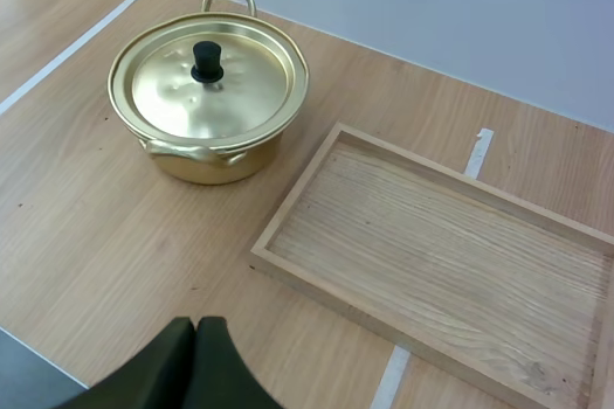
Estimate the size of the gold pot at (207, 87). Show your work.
True size ≈ 16.3 cm
Opposite edges: (164, 23), (268, 161)
Apparent size = sqrt((268 - 164)^2 + (161 - 23)^2) = 173 px
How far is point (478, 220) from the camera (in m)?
0.38
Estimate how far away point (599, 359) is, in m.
0.32
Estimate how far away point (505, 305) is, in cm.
34.1
